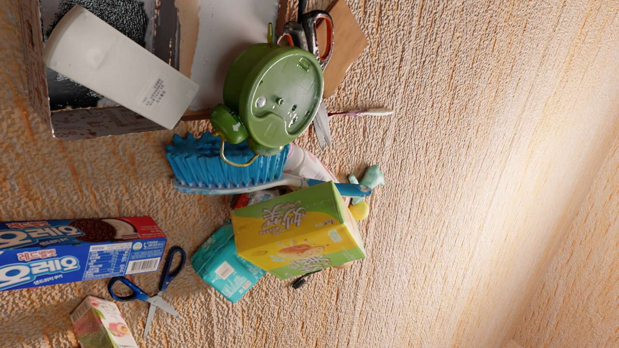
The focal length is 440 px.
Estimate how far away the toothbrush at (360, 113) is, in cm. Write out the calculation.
Edges: (327, 114), (393, 111)
True span across the line of sight ≈ 11.3 cm
Span in pixels = √((393 − 327)² + (114 − 111)²) = 66 px
Distance = focal length × true span ÷ span in pixels = 440 × 11.3 ÷ 66 = 75.3 cm
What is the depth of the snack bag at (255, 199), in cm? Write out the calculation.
Edges: (230, 206), (286, 188)
True span across the line of sight ≈ 9.4 cm
Span in pixels = √((286 − 230)² + (206 − 188)²) = 59 px
Distance = focal length × true span ÷ span in pixels = 440 × 9.4 ÷ 59 = 70.1 cm
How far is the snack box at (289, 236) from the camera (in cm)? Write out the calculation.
Edges: (236, 252), (353, 217)
True span across the line of sight ≈ 19.1 cm
Span in pixels = √((353 − 236)² + (252 − 217)²) = 122 px
Distance = focal length × true span ÷ span in pixels = 440 × 19.1 ÷ 122 = 68.9 cm
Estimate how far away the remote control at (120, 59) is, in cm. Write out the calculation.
Edges: (53, 28), (187, 109)
True span across the line of sight ≈ 14.0 cm
Span in pixels = √((187 − 53)² + (109 − 28)²) = 157 px
Distance = focal length × true span ÷ span in pixels = 440 × 14.0 ÷ 157 = 39.2 cm
